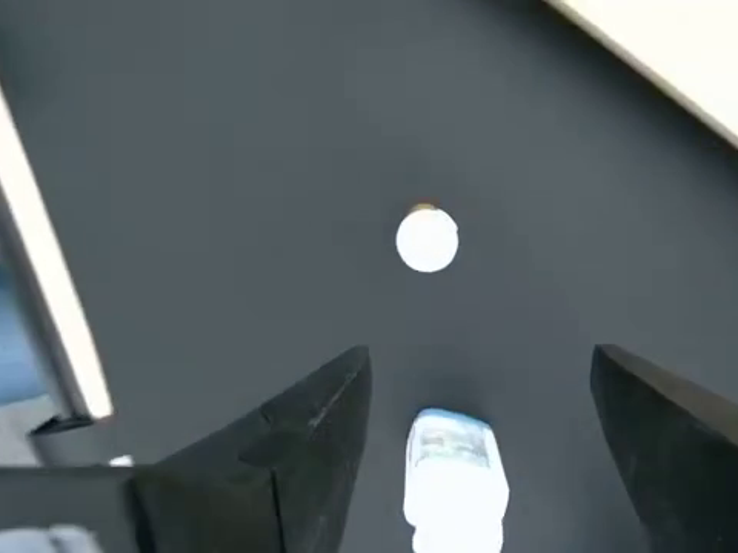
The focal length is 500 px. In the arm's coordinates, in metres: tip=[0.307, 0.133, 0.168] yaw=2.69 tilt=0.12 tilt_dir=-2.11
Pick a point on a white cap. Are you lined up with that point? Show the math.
White cap: pixel (428, 228)
Where the gripper would land: (456, 259)
Gap right in the image ≈ -0.012 m
Gap up in the image ≈ 0.014 m
Image right, in the arm's axes = (cos(yaw), sin(yaw)) = (cos(2.69), sin(2.69)) = (-0.900, 0.436)
Image up, in the arm's axes = (-sin(yaw), cos(yaw)) = (-0.436, -0.900)
Move = gap right · image right + gap up · image up = -0.012 · (-0.900, 0.436) + 0.014 · (-0.436, -0.900) = (0.005, -0.018) m
Target = tip + move = (0.307, 0.133) + (0.005, -0.018) = (0.312, 0.115) m
Length of the move = √(0.005² + (-0.018)²) = 0.019 m
Lined up (within 0.02 m)? 0.019 < 0.02, so yes
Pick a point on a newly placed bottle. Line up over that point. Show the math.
Newly placed bottle: pixel (455, 492)
Where the gripper would land: (456, 259)
Gap right in the image ≈ 0.001 m
Gap up in the image ≈ -0.116 m
Image right, in the arm's axes = (cos(yaw), sin(yaw)) = (cos(2.69), sin(2.69)) = (-0.900, 0.436)
Image up, in the arm's axes = (-sin(yaw), cos(yaw)) = (-0.436, -0.900)
Move = gap right · image right + gap up · image up = 0.001 · (-0.900, 0.436) + (-0.116) · (-0.436, -0.900) = (0.050, 0.105) m
Target = tip + move = (0.307, 0.133) + (0.050, 0.105) = (0.357, 0.238) m
Length of the move = √(0.050² + 0.105²) = 0.116 m
Lined up before moving (within 0.02 m)? 0.116 ≥ 0.02, so no
